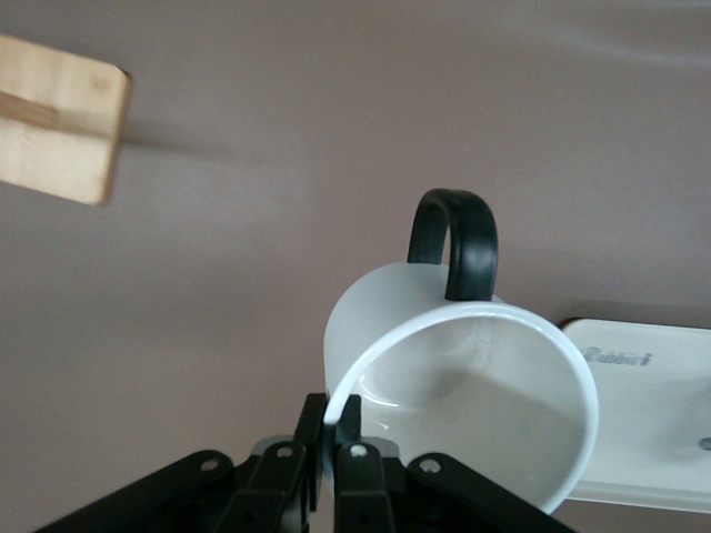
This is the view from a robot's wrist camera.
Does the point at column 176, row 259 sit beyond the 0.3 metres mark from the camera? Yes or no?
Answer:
Yes
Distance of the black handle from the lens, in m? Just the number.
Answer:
0.135
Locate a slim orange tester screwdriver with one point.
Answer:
No slim orange tester screwdriver in view
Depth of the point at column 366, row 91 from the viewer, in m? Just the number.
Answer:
0.484
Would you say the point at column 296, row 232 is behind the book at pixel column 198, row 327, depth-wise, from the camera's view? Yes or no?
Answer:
Not in the image
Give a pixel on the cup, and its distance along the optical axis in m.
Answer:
column 467, row 390, 0.216 metres
